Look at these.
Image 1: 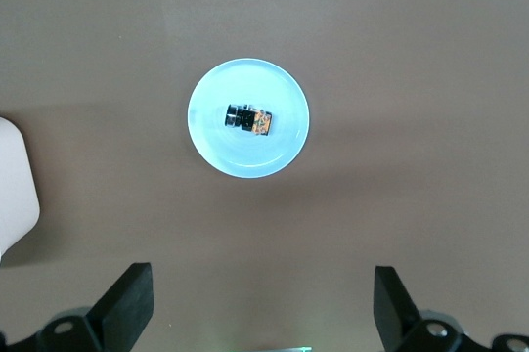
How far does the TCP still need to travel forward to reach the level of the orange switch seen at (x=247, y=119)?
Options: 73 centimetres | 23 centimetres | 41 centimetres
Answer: 41 centimetres
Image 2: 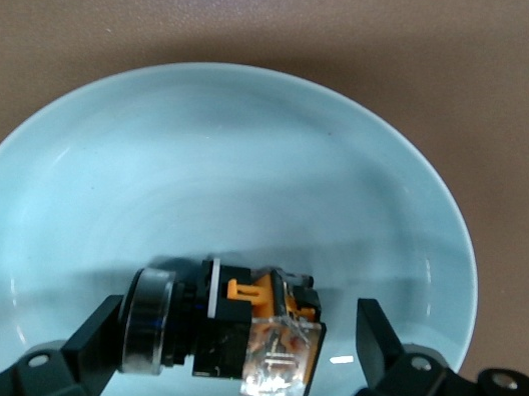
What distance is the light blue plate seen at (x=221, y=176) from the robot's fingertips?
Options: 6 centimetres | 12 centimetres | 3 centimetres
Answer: 6 centimetres
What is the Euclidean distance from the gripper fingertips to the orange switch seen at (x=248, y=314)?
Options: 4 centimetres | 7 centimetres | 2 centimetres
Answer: 4 centimetres
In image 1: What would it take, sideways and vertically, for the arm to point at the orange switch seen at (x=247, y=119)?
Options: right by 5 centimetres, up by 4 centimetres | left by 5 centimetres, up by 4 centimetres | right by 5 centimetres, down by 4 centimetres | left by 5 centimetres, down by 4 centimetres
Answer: left by 5 centimetres, up by 4 centimetres
